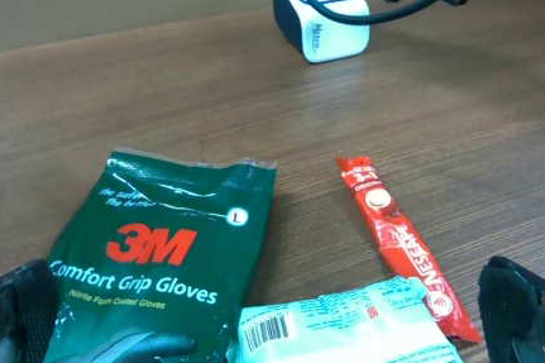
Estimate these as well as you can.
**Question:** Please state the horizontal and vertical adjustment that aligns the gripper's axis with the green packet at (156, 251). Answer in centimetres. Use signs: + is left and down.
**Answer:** 7.2, 10.7

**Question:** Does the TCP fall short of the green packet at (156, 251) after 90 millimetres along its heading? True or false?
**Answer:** True

